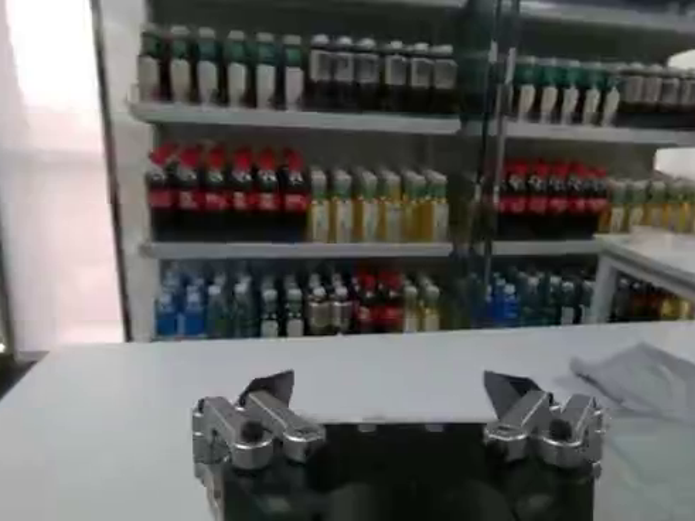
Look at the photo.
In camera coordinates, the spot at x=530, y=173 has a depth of 4.8 feet.
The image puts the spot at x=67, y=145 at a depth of 5.7 feet.
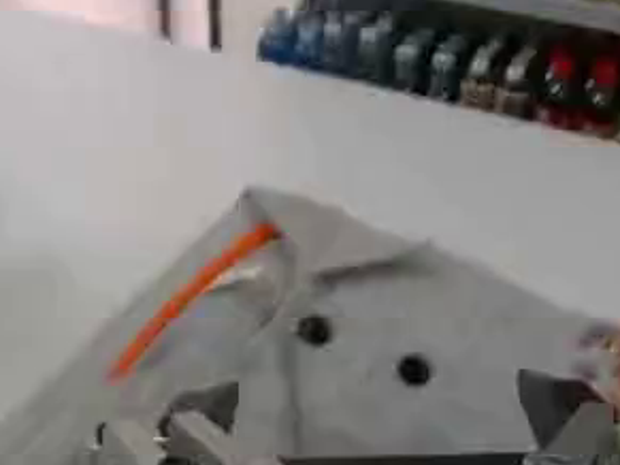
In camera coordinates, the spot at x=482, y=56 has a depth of 4.4 feet.
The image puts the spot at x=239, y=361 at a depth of 1.0 feet.
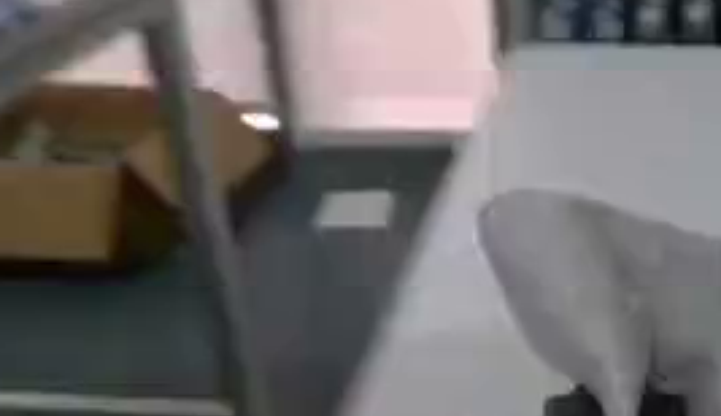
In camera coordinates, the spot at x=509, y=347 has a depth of 1.0 feet.
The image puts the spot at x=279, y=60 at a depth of 7.2 feet.
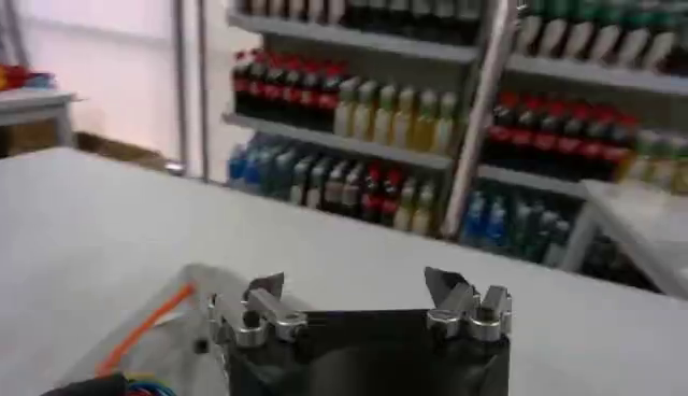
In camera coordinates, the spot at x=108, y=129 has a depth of 6.9 feet.
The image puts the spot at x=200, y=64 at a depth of 5.6 feet.
